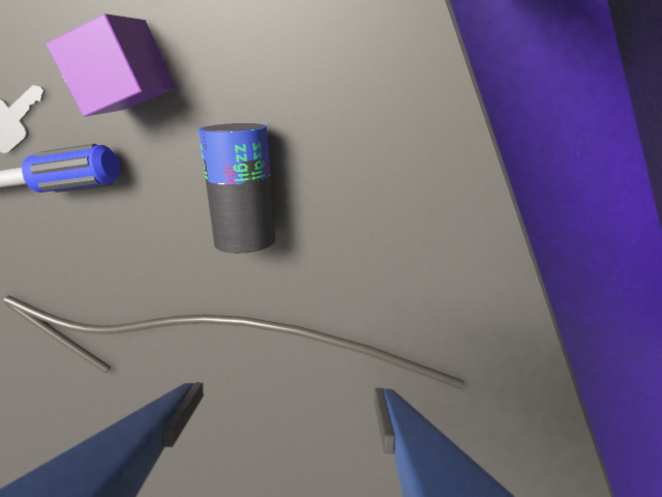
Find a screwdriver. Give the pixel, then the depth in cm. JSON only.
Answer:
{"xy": [65, 169], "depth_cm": 24.1}

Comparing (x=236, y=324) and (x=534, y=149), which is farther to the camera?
(x=534, y=149)

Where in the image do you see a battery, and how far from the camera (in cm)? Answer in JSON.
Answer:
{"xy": [238, 186], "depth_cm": 21.8}

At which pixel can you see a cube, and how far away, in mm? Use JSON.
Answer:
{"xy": [111, 64], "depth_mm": 204}

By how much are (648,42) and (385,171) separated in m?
0.826

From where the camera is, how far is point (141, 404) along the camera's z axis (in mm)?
329

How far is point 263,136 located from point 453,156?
0.312 ft

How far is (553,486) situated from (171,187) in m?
0.306

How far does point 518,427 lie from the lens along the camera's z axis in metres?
0.283

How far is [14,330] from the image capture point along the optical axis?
322 millimetres

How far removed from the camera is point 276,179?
0.247 metres

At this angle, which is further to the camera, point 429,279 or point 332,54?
point 429,279

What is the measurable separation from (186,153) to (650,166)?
3.430 ft

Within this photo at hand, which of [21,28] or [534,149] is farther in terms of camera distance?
[534,149]

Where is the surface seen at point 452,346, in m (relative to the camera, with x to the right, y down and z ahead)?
(0.072, 0.058, 0.269)

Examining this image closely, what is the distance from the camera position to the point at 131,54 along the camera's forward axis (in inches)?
8.15

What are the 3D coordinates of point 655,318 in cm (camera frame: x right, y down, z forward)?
(79.2, 17.0, 110.5)

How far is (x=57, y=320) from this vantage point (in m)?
0.305

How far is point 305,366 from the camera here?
29.2 cm

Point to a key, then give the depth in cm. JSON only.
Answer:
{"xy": [13, 118], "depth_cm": 25.6}

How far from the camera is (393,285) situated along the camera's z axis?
0.260 metres
